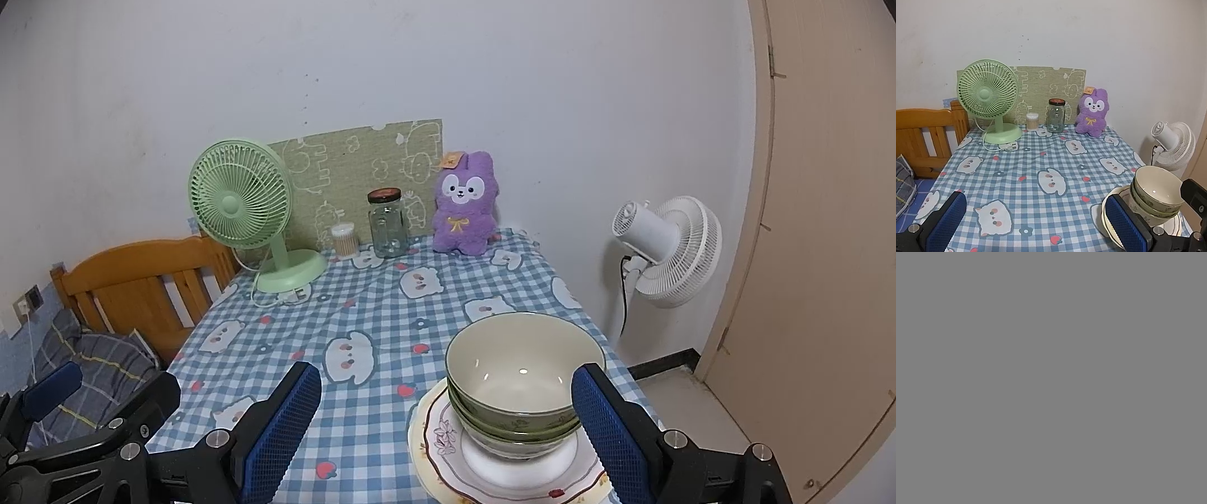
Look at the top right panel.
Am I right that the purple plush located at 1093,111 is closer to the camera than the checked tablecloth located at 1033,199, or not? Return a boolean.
false
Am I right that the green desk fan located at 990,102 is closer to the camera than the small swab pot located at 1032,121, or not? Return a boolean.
true
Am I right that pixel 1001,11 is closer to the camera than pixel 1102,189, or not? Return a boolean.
false
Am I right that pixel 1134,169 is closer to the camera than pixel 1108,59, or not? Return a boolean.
true
